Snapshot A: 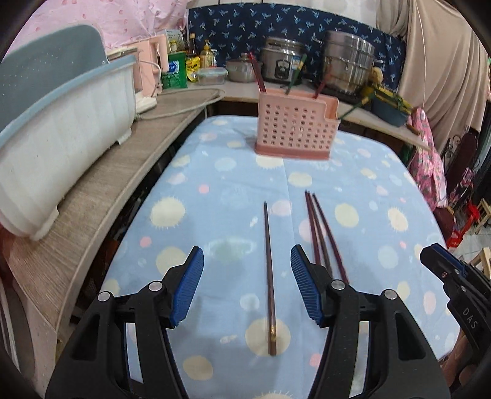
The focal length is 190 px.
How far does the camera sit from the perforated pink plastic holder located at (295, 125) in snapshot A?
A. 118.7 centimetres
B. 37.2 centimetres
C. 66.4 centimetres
B. 37.2 centimetres

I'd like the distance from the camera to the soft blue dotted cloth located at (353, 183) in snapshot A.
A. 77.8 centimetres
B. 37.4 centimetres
B. 37.4 centimetres

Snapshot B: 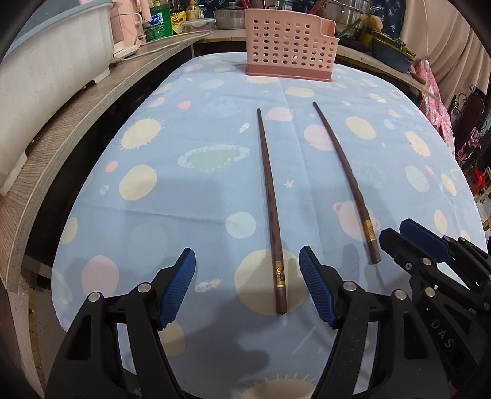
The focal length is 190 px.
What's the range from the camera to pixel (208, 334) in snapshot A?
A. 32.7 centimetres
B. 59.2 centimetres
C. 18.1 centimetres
C. 18.1 centimetres

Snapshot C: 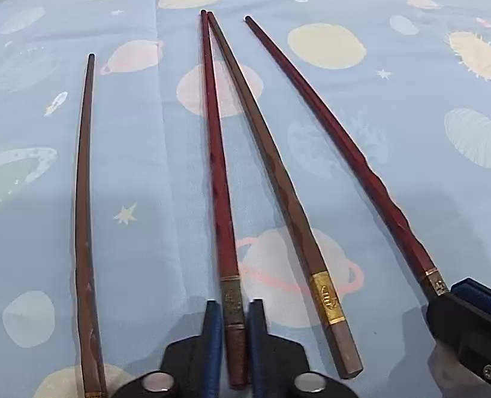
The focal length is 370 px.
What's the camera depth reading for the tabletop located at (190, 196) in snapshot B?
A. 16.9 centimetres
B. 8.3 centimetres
A. 16.9 centimetres

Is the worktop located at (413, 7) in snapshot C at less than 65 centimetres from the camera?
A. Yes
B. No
A. Yes

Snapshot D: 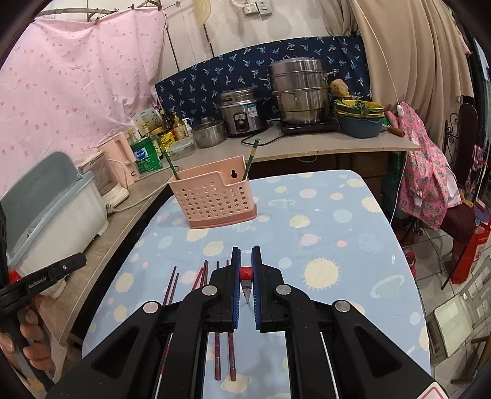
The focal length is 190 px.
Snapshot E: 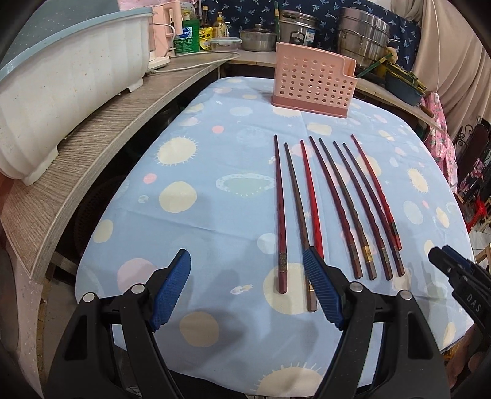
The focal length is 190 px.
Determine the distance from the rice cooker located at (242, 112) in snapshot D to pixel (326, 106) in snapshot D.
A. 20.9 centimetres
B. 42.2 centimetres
B. 42.2 centimetres

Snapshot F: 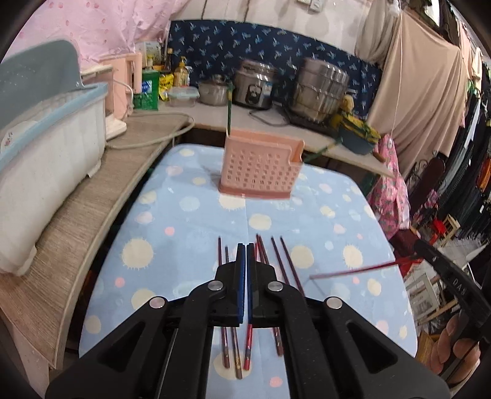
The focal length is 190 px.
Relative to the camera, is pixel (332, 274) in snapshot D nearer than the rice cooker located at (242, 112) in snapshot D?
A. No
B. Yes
B. Yes

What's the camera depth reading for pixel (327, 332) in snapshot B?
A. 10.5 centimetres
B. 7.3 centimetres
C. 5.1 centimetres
A. 10.5 centimetres

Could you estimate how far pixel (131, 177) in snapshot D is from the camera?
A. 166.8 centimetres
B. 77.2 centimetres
B. 77.2 centimetres

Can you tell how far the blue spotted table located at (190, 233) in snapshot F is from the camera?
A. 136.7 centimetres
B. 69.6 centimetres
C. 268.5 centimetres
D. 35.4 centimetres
D. 35.4 centimetres

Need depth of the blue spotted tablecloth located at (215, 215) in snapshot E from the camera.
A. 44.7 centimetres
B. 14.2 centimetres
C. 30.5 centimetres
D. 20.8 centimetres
D. 20.8 centimetres

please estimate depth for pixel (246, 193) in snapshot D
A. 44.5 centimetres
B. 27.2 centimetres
A. 44.5 centimetres

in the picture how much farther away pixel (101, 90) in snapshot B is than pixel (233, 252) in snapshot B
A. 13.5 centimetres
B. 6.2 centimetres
B. 6.2 centimetres

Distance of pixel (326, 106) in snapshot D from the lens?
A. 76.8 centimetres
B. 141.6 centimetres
A. 76.8 centimetres

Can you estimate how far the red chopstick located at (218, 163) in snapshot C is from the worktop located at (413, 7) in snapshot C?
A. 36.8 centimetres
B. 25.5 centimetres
B. 25.5 centimetres

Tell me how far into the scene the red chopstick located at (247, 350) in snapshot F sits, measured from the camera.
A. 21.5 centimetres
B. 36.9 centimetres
A. 21.5 centimetres

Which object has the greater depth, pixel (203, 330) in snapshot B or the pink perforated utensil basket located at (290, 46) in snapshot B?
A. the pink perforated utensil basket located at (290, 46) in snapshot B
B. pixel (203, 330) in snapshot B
A. the pink perforated utensil basket located at (290, 46) in snapshot B

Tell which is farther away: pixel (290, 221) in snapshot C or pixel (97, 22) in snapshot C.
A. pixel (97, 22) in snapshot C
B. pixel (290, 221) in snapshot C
A. pixel (97, 22) in snapshot C

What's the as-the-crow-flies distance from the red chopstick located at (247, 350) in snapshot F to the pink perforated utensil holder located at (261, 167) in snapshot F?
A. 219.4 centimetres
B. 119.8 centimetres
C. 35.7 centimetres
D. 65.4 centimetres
C. 35.7 centimetres

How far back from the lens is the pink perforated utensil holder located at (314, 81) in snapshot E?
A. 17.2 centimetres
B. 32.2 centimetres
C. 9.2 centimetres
B. 32.2 centimetres

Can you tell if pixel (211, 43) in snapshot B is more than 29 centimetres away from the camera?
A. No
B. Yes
B. Yes

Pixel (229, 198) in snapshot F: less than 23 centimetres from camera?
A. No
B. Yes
A. No

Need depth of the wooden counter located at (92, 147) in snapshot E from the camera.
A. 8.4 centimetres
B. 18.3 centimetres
B. 18.3 centimetres

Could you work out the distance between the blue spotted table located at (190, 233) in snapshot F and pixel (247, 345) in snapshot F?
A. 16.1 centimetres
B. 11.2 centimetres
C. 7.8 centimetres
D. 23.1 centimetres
D. 23.1 centimetres

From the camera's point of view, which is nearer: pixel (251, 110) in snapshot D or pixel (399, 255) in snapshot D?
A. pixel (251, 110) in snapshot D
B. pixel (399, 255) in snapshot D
B. pixel (399, 255) in snapshot D

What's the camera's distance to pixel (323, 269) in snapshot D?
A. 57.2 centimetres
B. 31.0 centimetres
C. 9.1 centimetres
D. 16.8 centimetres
B. 31.0 centimetres

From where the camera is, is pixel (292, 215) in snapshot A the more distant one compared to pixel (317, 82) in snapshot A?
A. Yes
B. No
B. No

